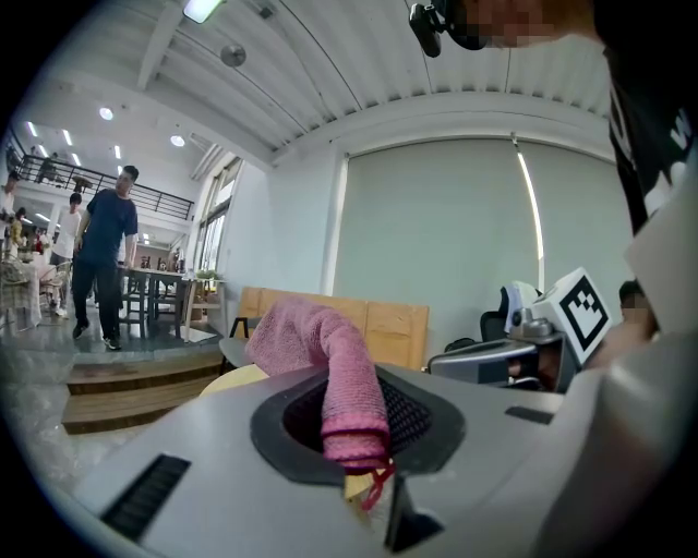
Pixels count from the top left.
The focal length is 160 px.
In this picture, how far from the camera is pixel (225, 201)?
About 338 cm.
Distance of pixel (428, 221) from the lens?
About 122 cm.
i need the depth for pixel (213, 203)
About 408 cm.
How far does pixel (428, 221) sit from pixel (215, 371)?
About 244 cm.
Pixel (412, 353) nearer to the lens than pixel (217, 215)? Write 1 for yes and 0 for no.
1
